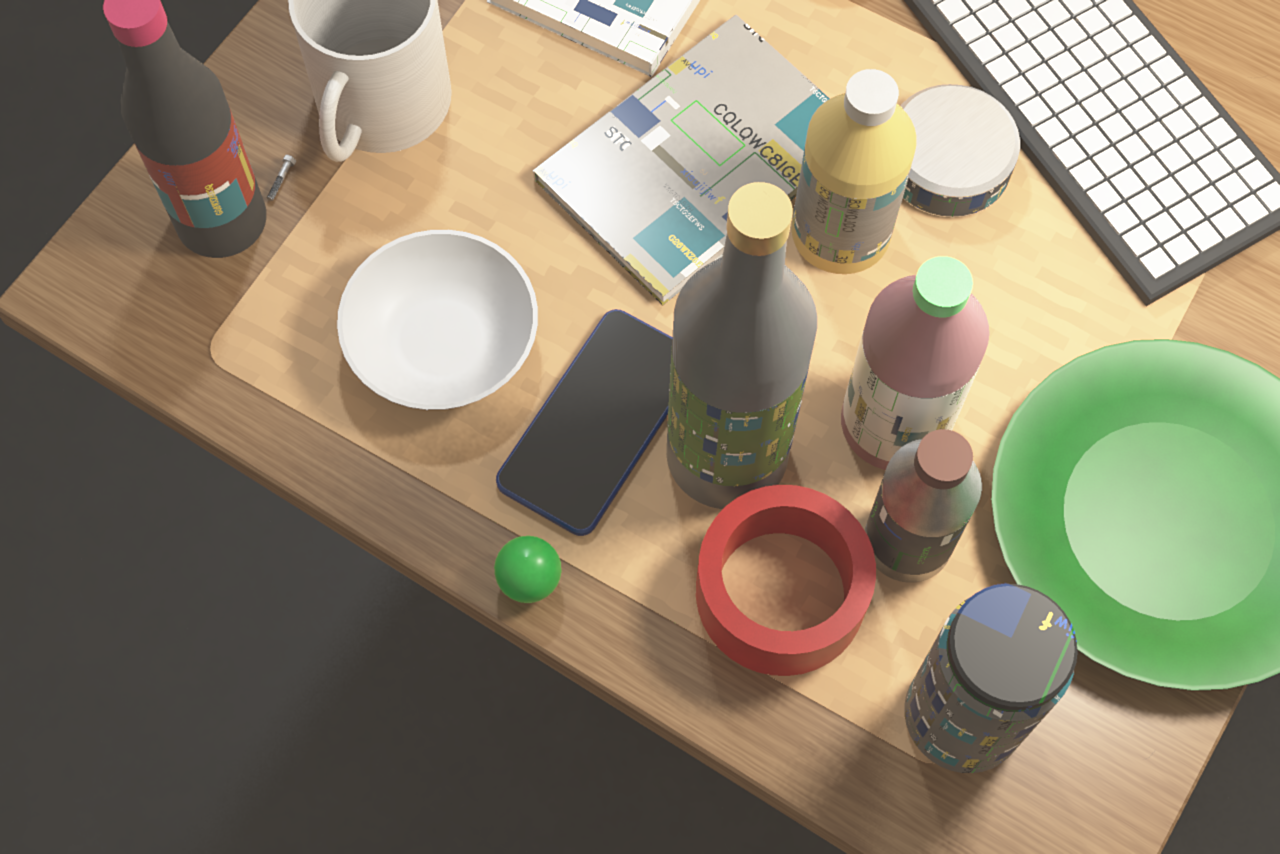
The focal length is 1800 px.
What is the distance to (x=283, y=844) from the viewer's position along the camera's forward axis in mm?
1924

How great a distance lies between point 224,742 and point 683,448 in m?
1.087

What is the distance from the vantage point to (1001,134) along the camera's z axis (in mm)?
1168

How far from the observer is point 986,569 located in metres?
1.090

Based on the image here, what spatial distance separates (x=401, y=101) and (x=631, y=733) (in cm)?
99.5

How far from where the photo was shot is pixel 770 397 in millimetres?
953

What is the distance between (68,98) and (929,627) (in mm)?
1599

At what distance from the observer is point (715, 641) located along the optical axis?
106.5 cm

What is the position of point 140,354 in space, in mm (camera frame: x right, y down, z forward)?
(-317, -46, 1143)

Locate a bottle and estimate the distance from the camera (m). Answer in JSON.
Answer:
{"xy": [914, 360], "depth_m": 0.985}

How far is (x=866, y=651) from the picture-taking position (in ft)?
3.508

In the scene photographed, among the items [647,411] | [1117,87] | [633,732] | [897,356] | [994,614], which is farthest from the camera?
[633,732]

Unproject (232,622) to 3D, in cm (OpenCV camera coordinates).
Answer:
(-45.7, 21.9, 201.9)

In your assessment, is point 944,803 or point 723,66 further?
point 723,66

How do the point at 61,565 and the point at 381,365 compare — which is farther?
the point at 61,565

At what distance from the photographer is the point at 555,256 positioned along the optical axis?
117.1 centimetres

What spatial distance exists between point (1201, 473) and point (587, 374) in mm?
385

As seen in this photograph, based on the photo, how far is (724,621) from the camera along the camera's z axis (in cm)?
102.6
